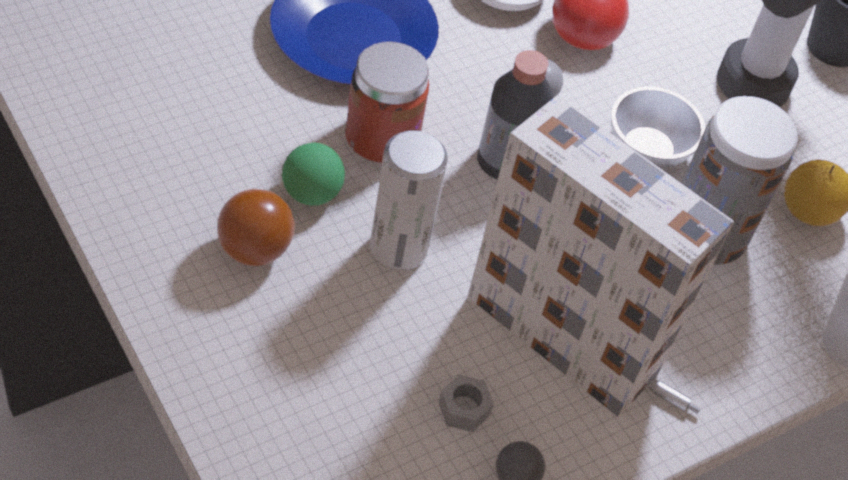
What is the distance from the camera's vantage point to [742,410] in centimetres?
119.3

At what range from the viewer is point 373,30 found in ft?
4.618

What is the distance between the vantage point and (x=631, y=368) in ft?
3.672

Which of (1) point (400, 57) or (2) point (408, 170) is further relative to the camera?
(1) point (400, 57)

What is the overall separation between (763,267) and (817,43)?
0.988 ft

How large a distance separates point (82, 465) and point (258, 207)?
3.553 ft

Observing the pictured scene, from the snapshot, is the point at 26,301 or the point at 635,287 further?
the point at 26,301

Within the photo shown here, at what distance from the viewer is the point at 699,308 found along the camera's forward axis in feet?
4.110

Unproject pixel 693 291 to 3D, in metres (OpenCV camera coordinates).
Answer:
(0.209, 0.040, 1.080)

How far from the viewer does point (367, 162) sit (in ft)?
4.288

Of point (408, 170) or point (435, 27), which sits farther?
point (435, 27)

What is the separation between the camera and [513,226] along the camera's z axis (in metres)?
1.120

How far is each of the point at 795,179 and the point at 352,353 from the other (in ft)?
1.486

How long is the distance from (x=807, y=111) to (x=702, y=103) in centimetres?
11.0

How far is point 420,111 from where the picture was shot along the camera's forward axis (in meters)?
1.266

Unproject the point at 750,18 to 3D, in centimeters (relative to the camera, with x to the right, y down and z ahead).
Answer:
(35.1, -23.8, 149.7)

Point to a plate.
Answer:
(349,30)

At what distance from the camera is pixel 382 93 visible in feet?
4.042

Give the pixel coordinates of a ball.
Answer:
(520, 462)
